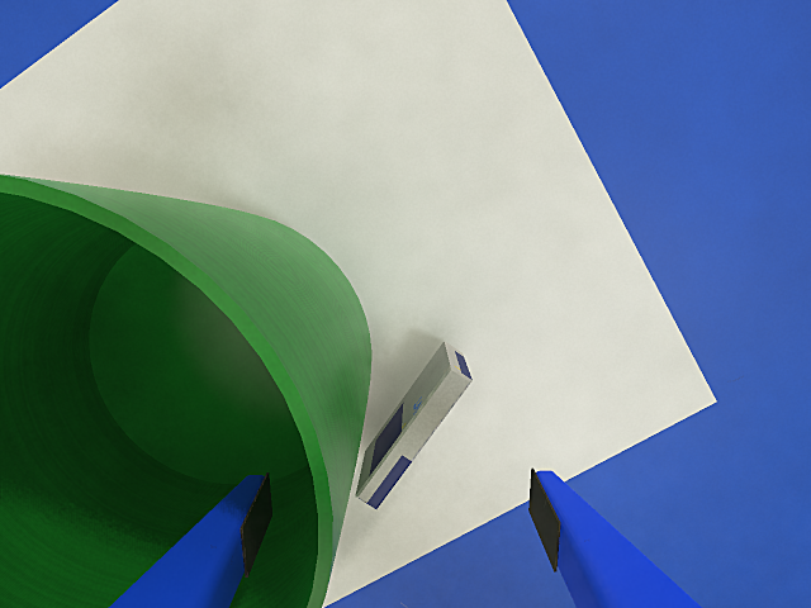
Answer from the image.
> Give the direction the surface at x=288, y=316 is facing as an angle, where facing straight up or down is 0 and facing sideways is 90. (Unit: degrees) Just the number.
90
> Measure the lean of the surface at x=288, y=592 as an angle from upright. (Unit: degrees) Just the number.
1
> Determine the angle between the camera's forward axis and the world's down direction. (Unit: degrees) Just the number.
10
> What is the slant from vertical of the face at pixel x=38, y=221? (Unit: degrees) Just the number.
1
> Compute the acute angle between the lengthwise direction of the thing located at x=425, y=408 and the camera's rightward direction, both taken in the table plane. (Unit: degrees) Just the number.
56
